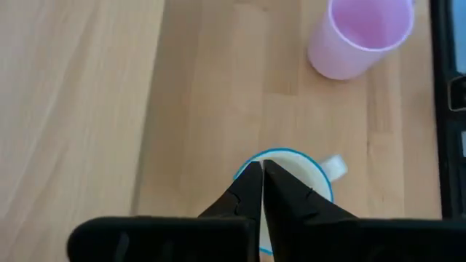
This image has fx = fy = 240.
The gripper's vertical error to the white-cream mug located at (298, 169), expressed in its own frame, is 4 cm down.
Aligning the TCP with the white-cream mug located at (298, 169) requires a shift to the right.
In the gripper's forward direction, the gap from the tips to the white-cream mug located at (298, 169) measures 8 cm.
